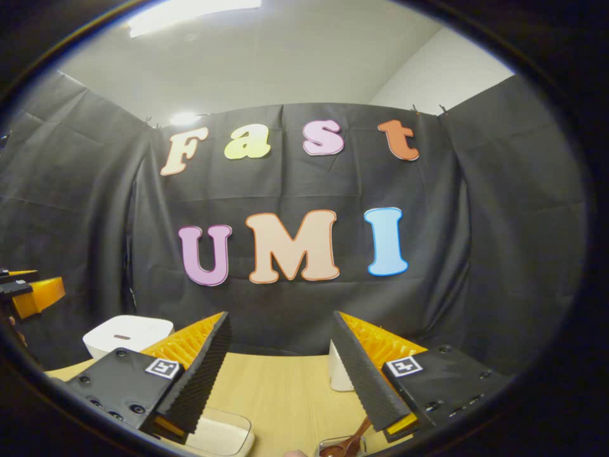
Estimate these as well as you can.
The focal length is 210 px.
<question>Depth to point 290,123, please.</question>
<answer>97.1 cm</answer>
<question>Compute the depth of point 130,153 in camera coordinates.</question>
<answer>73.4 cm</answer>
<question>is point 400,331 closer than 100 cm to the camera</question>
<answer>yes</answer>
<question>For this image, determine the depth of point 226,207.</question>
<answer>83.2 cm</answer>
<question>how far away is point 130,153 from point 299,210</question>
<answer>99.9 cm</answer>
